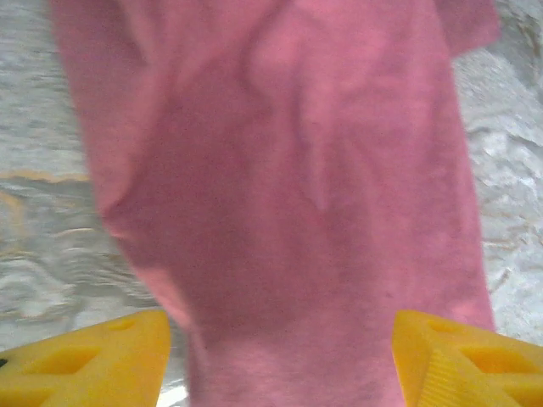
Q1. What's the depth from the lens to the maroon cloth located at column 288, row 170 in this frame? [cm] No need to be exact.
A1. Approximately 16 cm.

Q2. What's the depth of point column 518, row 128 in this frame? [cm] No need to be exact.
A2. Approximately 23 cm.

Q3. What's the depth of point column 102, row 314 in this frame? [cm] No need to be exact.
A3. Approximately 13 cm.

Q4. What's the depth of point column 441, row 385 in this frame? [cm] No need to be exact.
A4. Approximately 7 cm.

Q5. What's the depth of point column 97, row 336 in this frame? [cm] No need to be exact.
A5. Approximately 7 cm.

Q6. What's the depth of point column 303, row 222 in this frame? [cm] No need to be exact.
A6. Approximately 16 cm.

